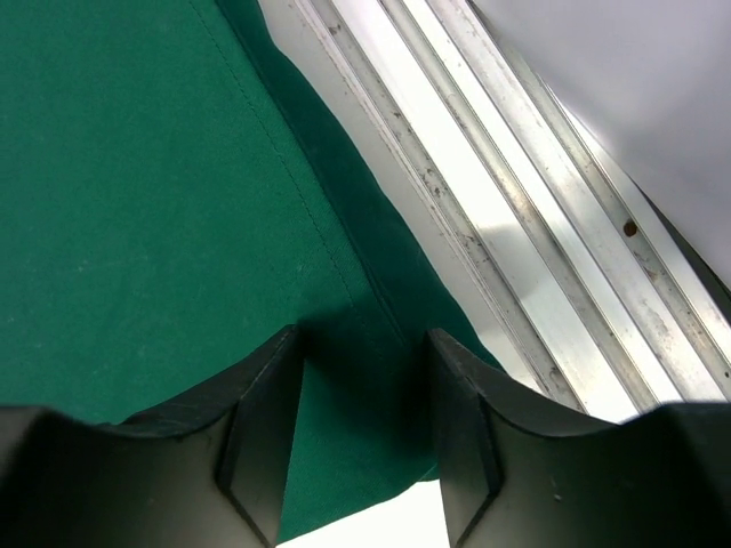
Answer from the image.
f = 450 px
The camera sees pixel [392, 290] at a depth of 14.2 centimeters.
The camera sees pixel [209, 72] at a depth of 15.4 centimeters.
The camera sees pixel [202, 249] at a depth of 16.4 centimeters.
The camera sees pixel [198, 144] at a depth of 16.0 centimeters.
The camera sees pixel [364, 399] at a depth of 14.0 centimeters.
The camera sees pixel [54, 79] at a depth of 18.0 centimeters.
